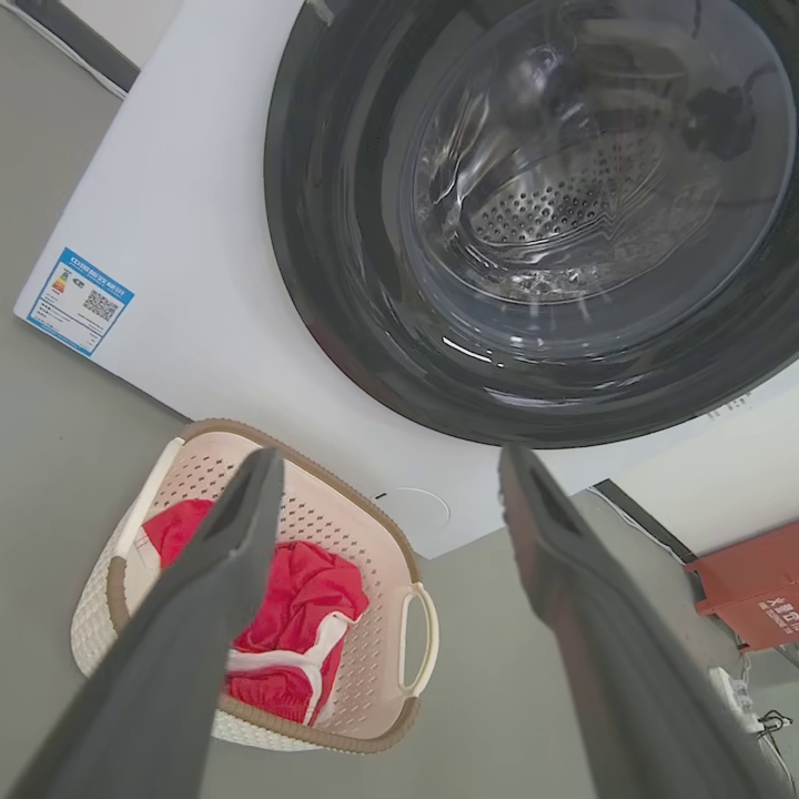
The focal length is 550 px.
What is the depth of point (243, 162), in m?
0.433
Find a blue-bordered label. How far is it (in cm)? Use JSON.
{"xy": [83, 301], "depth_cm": 54.7}
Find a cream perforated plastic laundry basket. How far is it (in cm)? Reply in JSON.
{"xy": [330, 517], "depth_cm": 61.1}
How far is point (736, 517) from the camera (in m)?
1.675
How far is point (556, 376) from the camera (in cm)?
56.5
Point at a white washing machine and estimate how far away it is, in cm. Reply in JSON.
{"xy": [458, 229], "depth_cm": 49.8}
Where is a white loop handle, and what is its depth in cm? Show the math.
Position in the image: (433, 641)
Endpoints: (418, 582), (418, 695)
Size in the image = 695 - 582 = 113 px
Physical size ≈ 11.4 cm
Distance from the camera = focal length · physical size / size in the image = 550 · 11.4 / 113 = 55.5 cm
